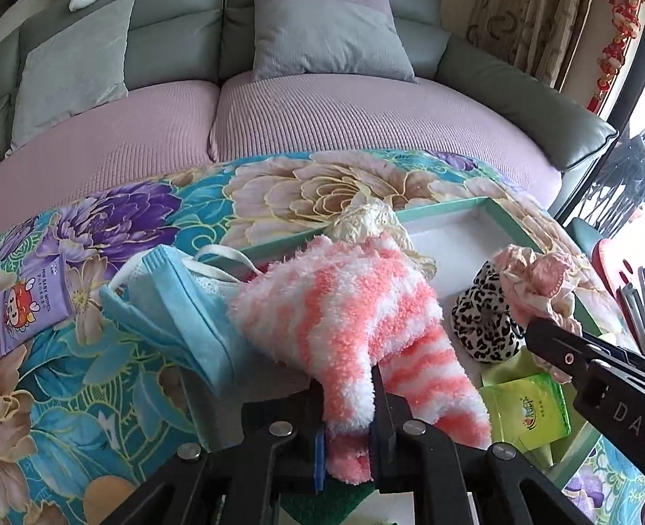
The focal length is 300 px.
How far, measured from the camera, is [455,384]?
0.318ft

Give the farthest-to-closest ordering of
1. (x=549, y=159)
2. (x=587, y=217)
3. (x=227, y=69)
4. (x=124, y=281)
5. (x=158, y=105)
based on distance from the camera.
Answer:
1. (x=587, y=217)
2. (x=227, y=69)
3. (x=549, y=159)
4. (x=158, y=105)
5. (x=124, y=281)

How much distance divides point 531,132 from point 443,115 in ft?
1.06

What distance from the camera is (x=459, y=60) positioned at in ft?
2.53

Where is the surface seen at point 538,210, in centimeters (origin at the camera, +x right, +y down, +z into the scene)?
(28.7, -8.0, 31.7)

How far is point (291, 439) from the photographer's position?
68 millimetres

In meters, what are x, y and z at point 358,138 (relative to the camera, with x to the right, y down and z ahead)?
(0.050, -0.180, 0.400)

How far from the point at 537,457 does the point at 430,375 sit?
135 millimetres

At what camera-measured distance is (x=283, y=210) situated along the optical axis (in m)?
0.26

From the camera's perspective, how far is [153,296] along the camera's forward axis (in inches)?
4.77

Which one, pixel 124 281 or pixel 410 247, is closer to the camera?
pixel 124 281

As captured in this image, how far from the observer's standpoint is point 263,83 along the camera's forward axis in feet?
1.80

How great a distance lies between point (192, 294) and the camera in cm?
12.6

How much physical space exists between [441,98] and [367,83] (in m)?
0.19

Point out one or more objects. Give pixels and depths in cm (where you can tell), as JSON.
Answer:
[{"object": "pink-and-white striped fuzzy sock", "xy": [342, 313], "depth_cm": 9.7}, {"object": "floral cloth", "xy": [55, 399]}]

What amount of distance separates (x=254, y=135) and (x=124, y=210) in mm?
218

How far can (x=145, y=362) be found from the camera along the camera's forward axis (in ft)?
0.53

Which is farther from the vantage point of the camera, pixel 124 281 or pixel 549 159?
pixel 549 159
